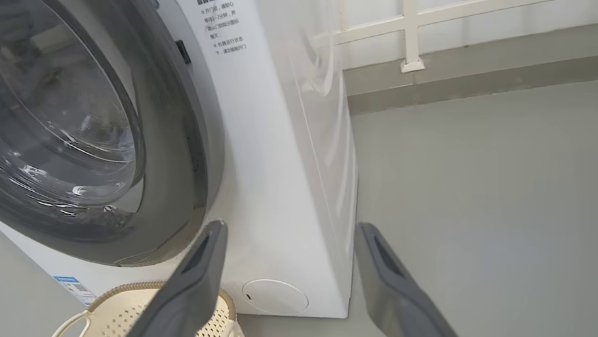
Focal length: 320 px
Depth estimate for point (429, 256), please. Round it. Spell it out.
fifty-eight centimetres
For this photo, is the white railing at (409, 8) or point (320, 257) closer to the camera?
point (320, 257)
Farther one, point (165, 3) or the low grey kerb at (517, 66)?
the low grey kerb at (517, 66)
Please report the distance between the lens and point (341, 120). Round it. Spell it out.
sixty centimetres
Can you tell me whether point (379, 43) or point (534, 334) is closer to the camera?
point (534, 334)
